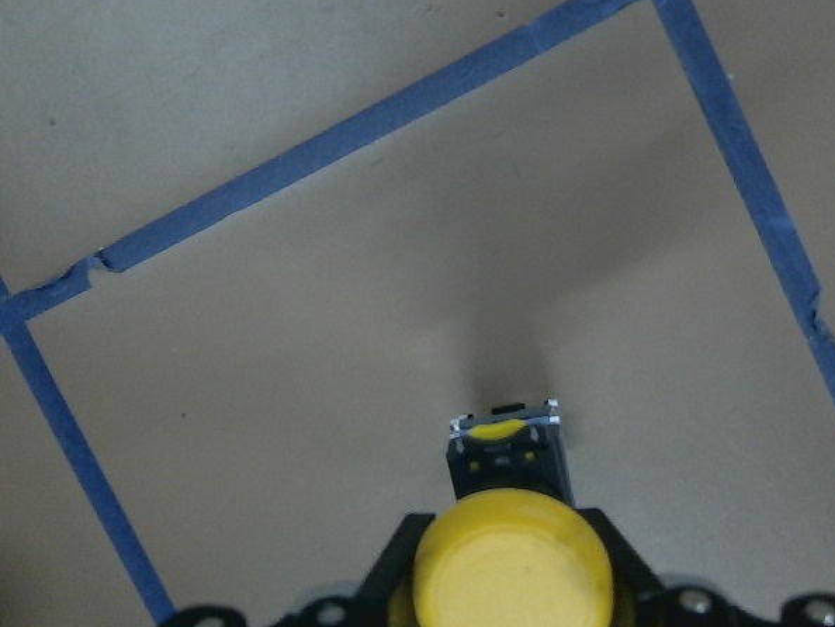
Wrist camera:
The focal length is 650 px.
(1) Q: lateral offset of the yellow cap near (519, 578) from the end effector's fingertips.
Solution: Roughly 0.2cm to the right.
